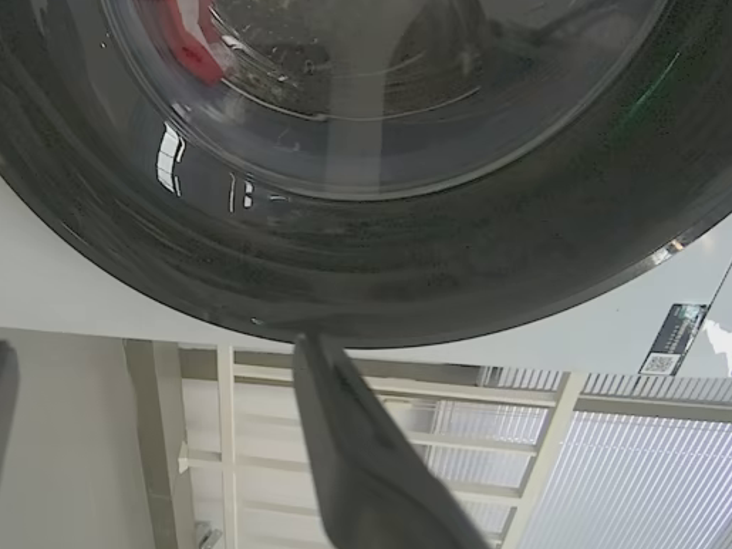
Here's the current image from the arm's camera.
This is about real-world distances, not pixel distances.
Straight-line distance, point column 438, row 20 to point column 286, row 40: 0.096 m.
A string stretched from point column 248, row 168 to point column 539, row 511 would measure 1.790 m.
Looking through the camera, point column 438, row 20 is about 0.446 m away.
